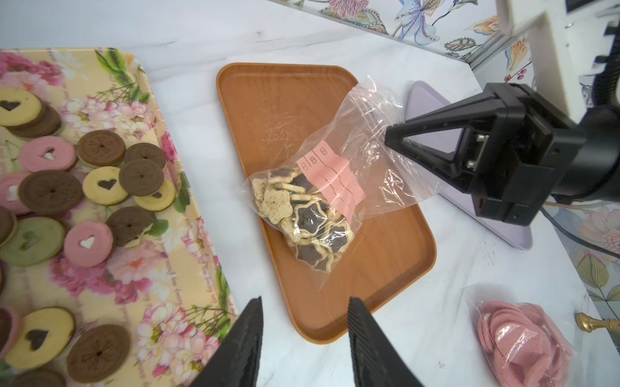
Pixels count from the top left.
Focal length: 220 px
How far is the brown tray at pixel (281,101) from me, looking through this camera? Answer in a sentence.
The brown tray at pixel (281,101) sits 28.5 cm from the camera.

vertical offset, wrist-cam image, gripper line to the brown tray at pixel (281,101)
Answer in a sentence.
The gripper's vertical error to the brown tray at pixel (281,101), expressed in its own frame, is 5.5 cm up.

How far ahead, along the approach direction, is the floral tray at pixel (158,289) from the gripper fingers? Answer in a sentence.
Looking down the gripper's axis, the fingertips are behind the floral tray at pixel (158,289) by 5.7 cm.

Depth reading at the pink label strip? Answer in a sentence.
The distance between the camera and the pink label strip comes out to 19.4 cm.

Work out how far left or right the pink label strip is from the claw. Answer in a sentence.
The lateral shift required before the jaws line up with the pink label strip is 1.7 cm right.

Sideways adjustment for the floral tray at pixel (158,289)? Answer in a sentence.
Measured left/right from the fingertips, the floral tray at pixel (158,289) sits 11.8 cm left.

